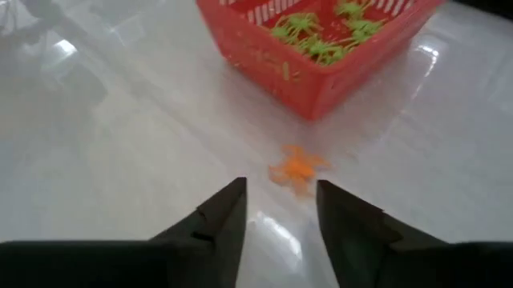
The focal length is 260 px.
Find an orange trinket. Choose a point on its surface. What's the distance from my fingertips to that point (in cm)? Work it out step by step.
Where the fingertips would meet: pixel (286, 188), depth ≈ 10.9 cm
Orange trinket: pixel (297, 169), depth ≈ 15.1 cm
Ahead = object depth - fingertip depth = 15.1 - 10.9 = 4.2 cm
Right of the fingertips ≈ 1.1 cm
Down from the fingertips ≈ -0.4 cm
Distance = √(ahead² + right² + down²) = √(4.2² + 1.1² + (-0.4)²) = 4.4 cm
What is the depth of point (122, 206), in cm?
14.3
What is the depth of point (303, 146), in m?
0.159
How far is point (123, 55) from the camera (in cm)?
21.0
